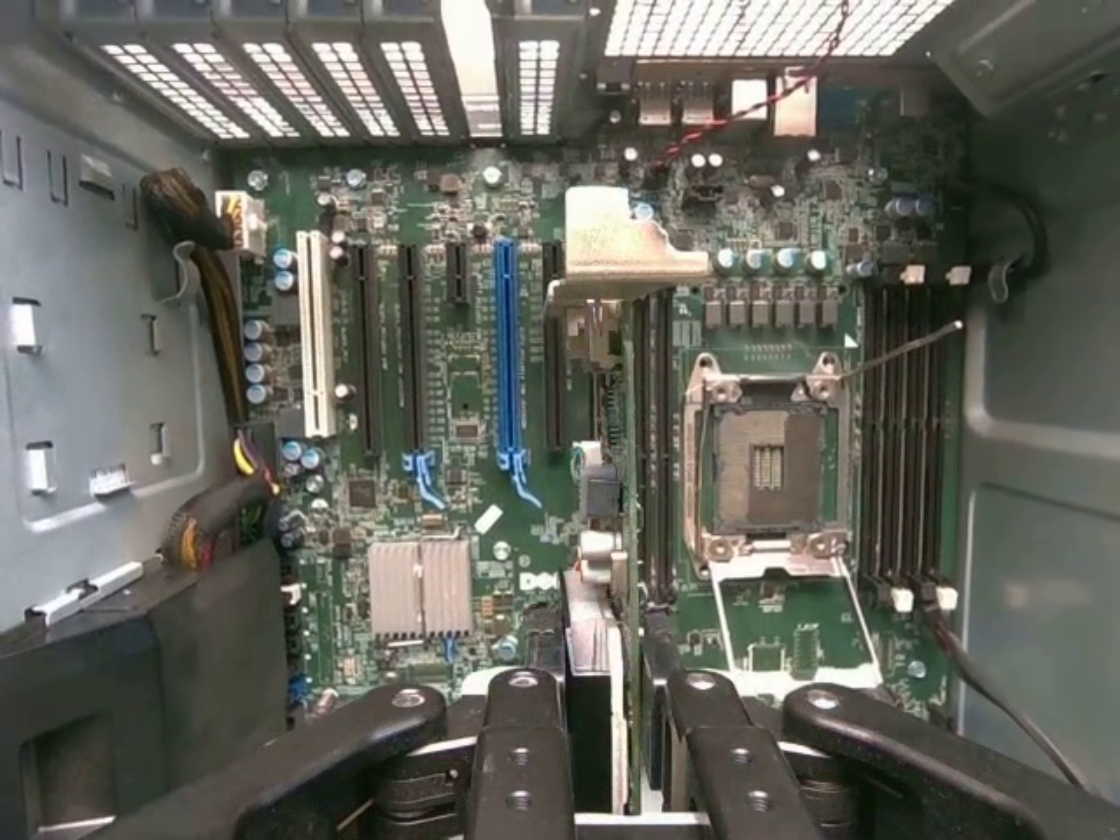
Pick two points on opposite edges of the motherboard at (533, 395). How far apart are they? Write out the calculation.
Real size ≈ 31.5 cm
Edges: (249, 391), (957, 403)
Size in pixels = √((957 - 249)² + (403 - 391)²) = 708 px
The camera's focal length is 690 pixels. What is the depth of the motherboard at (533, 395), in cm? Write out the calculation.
Depth = focal length × real size / size in pixels = 690 × 31.5 / 708 = 30.7 cm
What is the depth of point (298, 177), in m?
0.293
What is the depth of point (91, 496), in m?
0.205
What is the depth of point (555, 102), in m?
0.252
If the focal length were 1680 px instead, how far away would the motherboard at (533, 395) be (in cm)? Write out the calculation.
Depth = focal length × real size / size in pixels = 1680 × 31.5 / 708 = 74.7 cm
